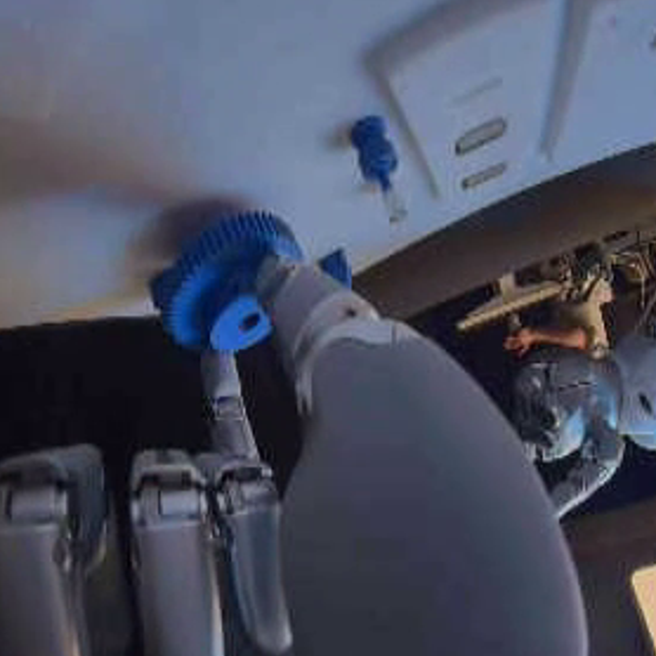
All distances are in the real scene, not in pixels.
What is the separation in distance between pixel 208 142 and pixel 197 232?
47 mm

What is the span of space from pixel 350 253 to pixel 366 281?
89mm

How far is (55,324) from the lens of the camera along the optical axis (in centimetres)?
13.0

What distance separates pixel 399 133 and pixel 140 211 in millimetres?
99

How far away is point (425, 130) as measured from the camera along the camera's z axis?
11.3 cm

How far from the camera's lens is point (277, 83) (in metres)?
0.082

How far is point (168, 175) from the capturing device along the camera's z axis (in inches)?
3.68

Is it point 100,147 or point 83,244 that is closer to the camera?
point 100,147

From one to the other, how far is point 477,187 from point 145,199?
17.1 centimetres

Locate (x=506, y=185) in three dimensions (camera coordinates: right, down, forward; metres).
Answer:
(0.113, -0.078, 0.186)

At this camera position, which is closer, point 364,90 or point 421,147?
point 364,90

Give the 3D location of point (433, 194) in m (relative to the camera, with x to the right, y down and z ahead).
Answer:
(0.061, -0.064, 0.181)

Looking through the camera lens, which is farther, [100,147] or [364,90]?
[364,90]

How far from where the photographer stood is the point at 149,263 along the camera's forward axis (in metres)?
0.133

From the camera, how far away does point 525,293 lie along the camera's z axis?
133.8 centimetres

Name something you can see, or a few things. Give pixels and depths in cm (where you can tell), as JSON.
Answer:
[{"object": "gear", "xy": [222, 277]}, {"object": "little blue peg", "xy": [374, 149], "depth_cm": 11.2}]

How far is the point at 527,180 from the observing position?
0.605 ft

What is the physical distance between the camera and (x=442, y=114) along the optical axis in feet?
0.346
